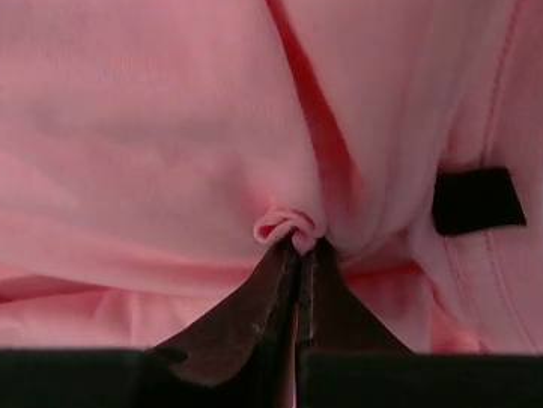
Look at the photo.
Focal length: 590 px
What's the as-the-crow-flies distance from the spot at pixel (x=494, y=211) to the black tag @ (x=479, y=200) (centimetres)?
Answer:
0.4 cm.
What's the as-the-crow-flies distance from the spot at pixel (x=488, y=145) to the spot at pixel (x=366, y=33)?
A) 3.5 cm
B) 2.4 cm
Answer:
A
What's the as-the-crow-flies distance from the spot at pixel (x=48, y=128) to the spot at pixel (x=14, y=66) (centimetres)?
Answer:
1.7 cm.
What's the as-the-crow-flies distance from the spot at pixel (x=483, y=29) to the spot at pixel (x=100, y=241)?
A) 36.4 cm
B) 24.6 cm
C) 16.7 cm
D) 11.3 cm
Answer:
D
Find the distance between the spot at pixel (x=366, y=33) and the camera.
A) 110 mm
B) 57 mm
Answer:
A
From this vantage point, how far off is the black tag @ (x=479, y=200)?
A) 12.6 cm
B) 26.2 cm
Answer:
A
